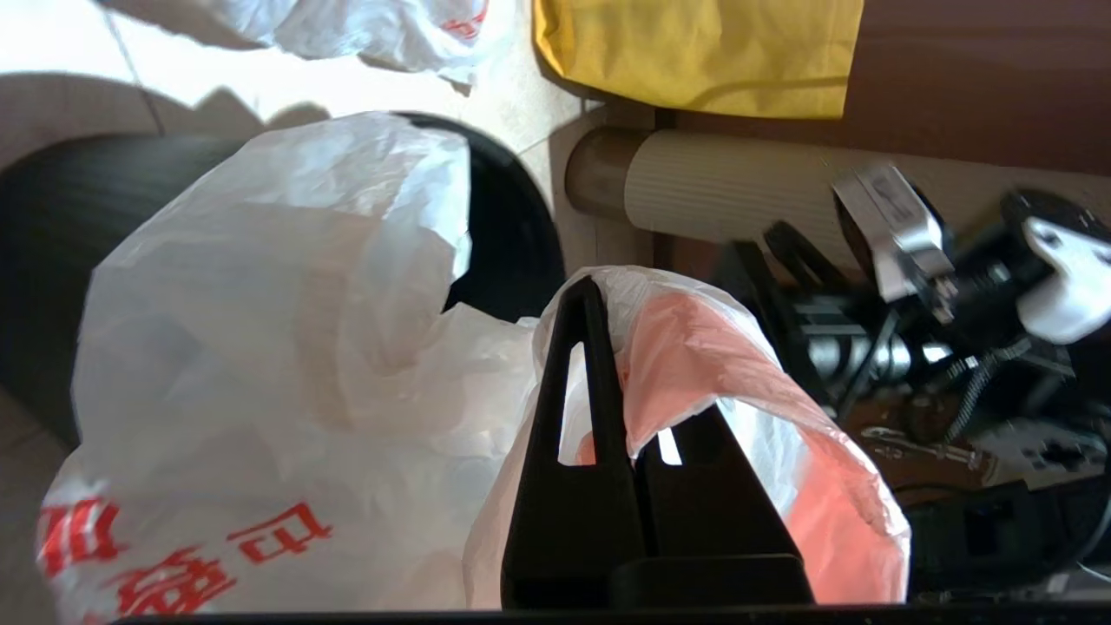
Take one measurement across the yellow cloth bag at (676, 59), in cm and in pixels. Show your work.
True span ≈ 31.5 cm
Opposite edges: (546, 59), (851, 59)
Span in pixels = 851 - 546 = 305 px
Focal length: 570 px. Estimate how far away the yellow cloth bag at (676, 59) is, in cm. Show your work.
Distance from the camera = focal length × true span / span in pixels = 570 × 31.5 / 305 = 58.9 cm
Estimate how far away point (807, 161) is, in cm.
67.9
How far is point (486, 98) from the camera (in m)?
0.610
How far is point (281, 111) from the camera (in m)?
0.442
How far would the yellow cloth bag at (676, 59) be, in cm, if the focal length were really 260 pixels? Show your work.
Distance from the camera = focal length × true span / span in pixels = 260 × 31.5 / 305 = 26.9 cm
